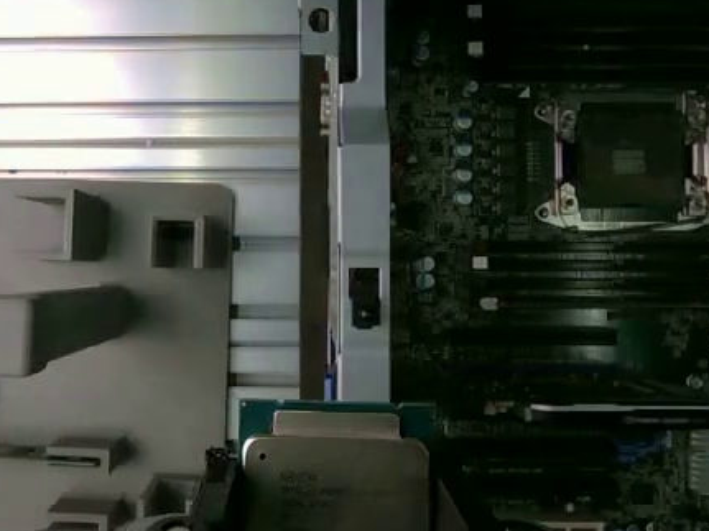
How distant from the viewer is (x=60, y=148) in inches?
14.62

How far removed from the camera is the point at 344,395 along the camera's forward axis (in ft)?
0.694

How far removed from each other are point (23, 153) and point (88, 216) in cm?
6.8

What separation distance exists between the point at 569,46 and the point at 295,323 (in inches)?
8.55

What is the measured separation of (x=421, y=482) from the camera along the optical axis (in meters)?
0.146

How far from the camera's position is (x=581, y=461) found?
367mm

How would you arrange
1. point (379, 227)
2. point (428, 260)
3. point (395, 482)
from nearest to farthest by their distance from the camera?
point (395, 482), point (379, 227), point (428, 260)

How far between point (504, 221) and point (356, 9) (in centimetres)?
17.3

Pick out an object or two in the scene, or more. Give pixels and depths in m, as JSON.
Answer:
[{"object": "cpu", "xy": [334, 518], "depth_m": 0.145}, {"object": "grey fixture", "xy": [43, 349], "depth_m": 0.247}, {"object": "case wall", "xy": [359, 176], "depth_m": 0.212}]

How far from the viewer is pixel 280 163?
378 mm

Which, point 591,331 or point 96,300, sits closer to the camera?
point 96,300

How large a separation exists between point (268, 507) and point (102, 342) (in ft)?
0.748

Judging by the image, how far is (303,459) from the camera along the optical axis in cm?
14.5

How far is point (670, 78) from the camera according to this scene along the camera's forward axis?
371mm

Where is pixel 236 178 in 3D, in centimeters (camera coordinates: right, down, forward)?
(-7.0, -5.1, 37.7)

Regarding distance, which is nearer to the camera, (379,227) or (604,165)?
(379,227)

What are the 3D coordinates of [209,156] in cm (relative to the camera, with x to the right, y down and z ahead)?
(-8.5, -6.4, 37.6)

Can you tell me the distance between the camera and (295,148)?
1.242 ft
